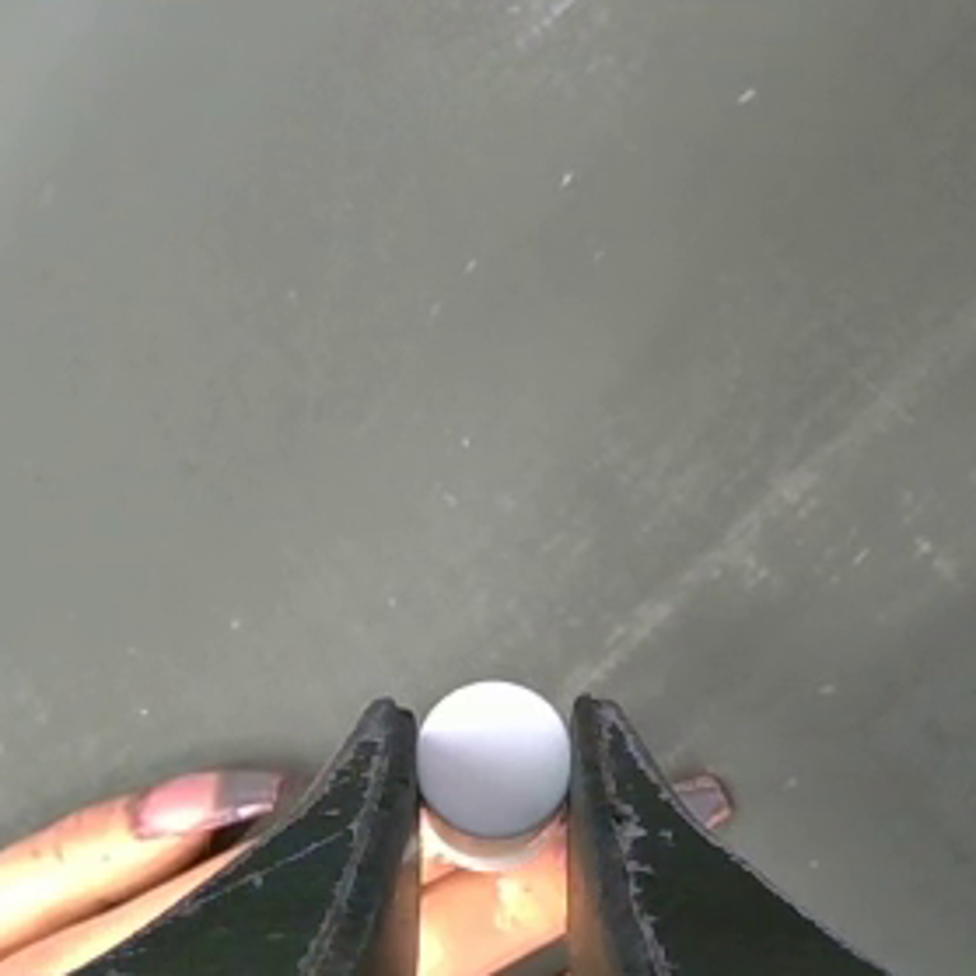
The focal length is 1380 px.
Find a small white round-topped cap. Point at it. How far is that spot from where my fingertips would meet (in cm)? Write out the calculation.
Where the fingertips would meet: pixel (504, 733), depth ≈ 14.9 cm
Small white round-topped cap: pixel (494, 743), depth ≈ 13.4 cm
Forward = object depth - fingertip depth = 13.4 - 14.9 = -1.5 cm
Right of the fingertips ≈ -0.1 cm
Down from the fingertips ≈ -0.1 cm
Total distance = √(forward² + right² + down²) = √((-1.5)² + (-0.1)² + (-0.1)²) = 1.5 cm
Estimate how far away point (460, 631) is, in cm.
20.6
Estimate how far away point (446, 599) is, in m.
0.207
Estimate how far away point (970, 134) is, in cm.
17.5
